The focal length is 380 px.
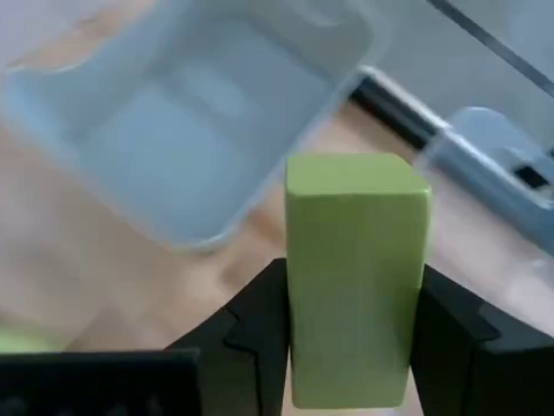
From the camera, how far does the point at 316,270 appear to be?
7.9 cm

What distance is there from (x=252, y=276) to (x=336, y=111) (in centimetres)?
15.3

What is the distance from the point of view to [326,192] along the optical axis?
7.4 centimetres

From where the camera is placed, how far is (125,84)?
27.6 cm

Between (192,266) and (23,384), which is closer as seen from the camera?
(23,384)

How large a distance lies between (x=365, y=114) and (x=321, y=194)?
26.4 cm

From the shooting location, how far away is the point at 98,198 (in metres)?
0.268

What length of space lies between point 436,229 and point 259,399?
0.263m

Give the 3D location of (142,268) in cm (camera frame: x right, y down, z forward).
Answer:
(-8.9, 4.1, 25.8)

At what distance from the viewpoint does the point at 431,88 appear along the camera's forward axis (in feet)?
4.663

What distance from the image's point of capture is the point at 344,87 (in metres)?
0.290

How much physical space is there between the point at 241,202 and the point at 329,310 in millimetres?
201

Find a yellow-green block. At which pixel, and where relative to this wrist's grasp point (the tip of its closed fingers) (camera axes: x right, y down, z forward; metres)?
(356,277), offset (-0.003, -0.004, -0.029)

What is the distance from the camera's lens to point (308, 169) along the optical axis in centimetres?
8.9

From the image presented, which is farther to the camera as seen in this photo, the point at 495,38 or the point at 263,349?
the point at 495,38

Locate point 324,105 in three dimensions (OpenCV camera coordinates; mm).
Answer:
(40, -84, 307)

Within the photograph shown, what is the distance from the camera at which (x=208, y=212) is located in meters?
0.273

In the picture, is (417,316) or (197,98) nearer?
(417,316)
